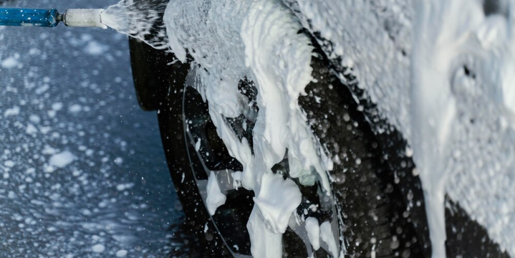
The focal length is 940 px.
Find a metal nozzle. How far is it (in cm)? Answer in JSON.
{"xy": [82, 18], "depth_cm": 179.2}
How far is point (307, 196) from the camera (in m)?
1.49
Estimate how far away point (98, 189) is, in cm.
207.9
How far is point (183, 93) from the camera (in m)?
1.72
